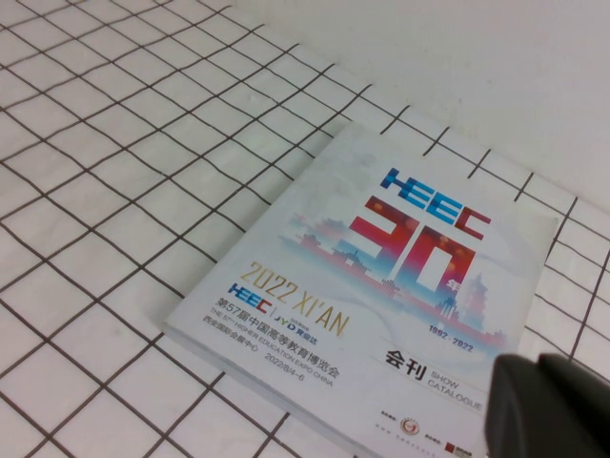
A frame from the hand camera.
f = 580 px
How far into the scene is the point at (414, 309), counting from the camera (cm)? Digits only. 43.4
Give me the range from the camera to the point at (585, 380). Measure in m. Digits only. 0.103
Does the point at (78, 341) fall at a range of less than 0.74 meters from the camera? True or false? true
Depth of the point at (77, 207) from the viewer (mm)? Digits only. 442
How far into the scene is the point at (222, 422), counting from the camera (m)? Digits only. 0.360
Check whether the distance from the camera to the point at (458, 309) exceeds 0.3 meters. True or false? true
